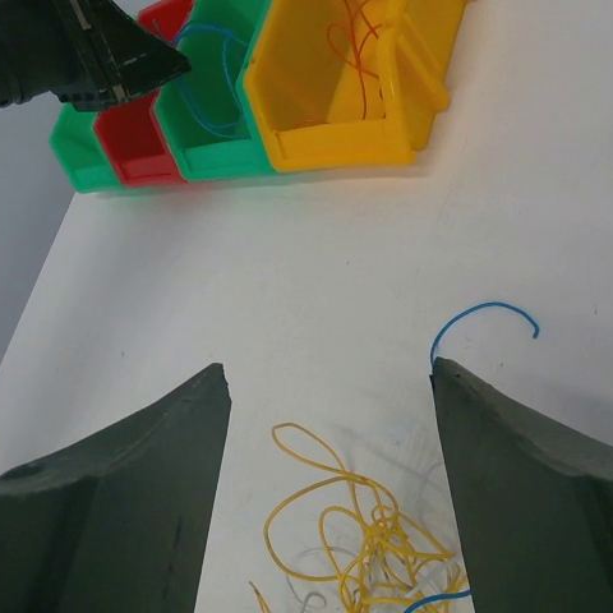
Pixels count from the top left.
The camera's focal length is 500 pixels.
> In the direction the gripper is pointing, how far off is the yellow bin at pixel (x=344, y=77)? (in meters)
Looking down the gripper's axis, the fingertips are behind the yellow bin at pixel (x=344, y=77) by 0.316 m.
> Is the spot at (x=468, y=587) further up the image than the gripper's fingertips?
No.
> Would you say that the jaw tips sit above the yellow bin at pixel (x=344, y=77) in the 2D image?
No.
